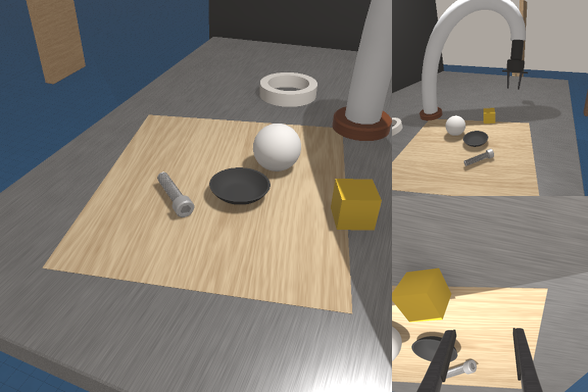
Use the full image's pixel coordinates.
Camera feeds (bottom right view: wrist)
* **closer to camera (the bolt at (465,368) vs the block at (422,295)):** The block
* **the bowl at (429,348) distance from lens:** 355 millimetres
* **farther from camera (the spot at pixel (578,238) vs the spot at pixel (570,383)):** The spot at pixel (570,383)
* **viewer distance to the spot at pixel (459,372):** 383 millimetres
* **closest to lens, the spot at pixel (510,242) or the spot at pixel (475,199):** The spot at pixel (475,199)
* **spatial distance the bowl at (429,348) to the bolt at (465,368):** 77 millimetres
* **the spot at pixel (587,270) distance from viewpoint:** 209 millimetres
